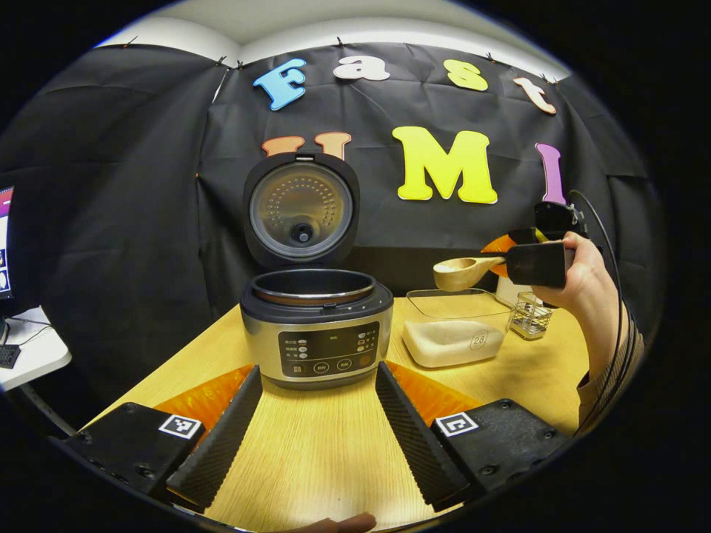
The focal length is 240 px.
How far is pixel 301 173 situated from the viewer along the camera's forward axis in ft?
1.176

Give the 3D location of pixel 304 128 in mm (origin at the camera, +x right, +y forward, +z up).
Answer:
(-149, 634, 518)

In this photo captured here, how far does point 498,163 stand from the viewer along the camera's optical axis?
1.817 ft

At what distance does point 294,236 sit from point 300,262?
55mm

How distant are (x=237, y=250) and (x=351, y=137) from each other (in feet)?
1.835

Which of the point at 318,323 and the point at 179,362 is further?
the point at 179,362

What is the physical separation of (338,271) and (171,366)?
347mm

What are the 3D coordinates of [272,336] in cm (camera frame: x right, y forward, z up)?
(-8.6, 22.5, -8.4)

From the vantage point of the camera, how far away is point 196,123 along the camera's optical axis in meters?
0.572

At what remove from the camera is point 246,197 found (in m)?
0.338

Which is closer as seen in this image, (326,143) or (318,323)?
(318,323)

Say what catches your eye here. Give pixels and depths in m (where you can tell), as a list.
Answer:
- silver-and-black round rice cooker (316, 336): 0.231 m
- light wooden tabletop (309, 459)
- light brown wooden spoon (464, 272)

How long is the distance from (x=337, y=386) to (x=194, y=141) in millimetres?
954

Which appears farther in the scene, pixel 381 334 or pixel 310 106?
pixel 310 106

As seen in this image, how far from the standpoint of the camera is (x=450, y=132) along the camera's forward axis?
56.5 cm

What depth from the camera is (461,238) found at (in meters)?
0.635

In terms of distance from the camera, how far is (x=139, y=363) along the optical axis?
45.4cm

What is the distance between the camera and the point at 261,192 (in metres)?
0.349
